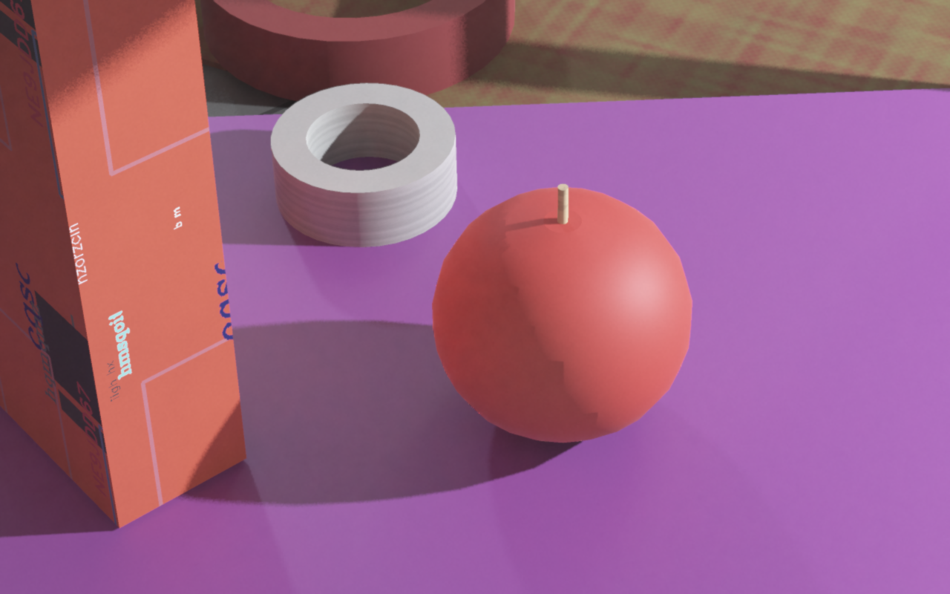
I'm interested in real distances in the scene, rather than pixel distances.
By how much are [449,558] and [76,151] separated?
0.446 feet

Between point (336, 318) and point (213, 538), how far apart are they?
8.5cm

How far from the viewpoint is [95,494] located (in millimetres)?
558

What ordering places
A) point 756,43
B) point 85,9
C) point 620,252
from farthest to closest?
point 756,43 → point 620,252 → point 85,9

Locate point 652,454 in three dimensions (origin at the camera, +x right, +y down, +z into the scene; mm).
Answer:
(44, 39, 572)

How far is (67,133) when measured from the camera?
0.48m

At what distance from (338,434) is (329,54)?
16.0cm

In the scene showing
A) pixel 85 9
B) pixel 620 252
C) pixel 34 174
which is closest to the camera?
pixel 85 9

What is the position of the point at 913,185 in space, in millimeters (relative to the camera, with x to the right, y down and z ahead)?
(125, -32, 654)

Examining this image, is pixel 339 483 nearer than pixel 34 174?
No

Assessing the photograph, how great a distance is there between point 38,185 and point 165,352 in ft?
0.18

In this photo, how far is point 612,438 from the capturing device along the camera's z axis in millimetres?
577

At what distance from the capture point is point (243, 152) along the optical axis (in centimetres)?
67.1

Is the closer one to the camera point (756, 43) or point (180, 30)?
point (180, 30)

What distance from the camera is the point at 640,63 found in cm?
72.4

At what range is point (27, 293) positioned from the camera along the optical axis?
534mm

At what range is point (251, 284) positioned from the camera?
62.5 cm

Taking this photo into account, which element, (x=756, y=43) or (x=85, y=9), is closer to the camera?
(x=85, y=9)

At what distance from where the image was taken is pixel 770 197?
651 mm

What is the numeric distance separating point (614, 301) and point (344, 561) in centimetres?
8.9

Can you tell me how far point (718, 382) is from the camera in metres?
0.59

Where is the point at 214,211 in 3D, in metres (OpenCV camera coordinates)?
(-0.059, -0.019, 0.521)

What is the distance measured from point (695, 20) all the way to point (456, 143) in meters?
0.11
